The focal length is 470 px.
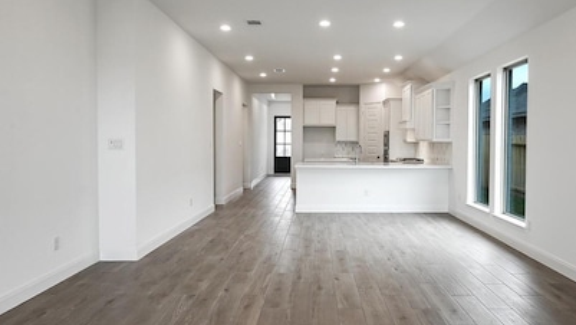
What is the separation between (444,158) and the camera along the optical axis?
8493mm

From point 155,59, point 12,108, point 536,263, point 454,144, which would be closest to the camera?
point 12,108

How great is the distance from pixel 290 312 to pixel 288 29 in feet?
14.1

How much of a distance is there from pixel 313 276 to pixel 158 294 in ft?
4.35

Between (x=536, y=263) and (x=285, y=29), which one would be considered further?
(x=285, y=29)

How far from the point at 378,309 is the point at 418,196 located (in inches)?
207

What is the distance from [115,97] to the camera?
192 inches

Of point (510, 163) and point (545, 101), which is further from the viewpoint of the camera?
point (510, 163)

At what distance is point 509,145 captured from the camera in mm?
5975

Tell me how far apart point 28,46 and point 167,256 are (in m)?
2.34

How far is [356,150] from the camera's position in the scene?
12.4 m

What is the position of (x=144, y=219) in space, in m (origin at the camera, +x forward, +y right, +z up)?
(5.17, -1.53, -0.62)

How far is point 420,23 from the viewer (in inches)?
240

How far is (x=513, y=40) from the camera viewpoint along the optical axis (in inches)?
219

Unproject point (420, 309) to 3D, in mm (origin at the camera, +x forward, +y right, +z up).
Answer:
(3291, 955, -1063)

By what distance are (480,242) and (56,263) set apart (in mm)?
4617

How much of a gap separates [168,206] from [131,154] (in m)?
1.29

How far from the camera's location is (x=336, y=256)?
4.97 metres

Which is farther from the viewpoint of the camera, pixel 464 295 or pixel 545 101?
pixel 545 101

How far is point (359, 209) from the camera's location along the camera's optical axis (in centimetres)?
836

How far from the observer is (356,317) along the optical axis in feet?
10.4

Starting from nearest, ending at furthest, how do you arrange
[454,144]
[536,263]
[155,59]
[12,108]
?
[12,108] → [536,263] → [155,59] → [454,144]

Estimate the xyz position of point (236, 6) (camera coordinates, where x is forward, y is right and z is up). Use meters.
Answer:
(5.51, -0.56, 1.73)
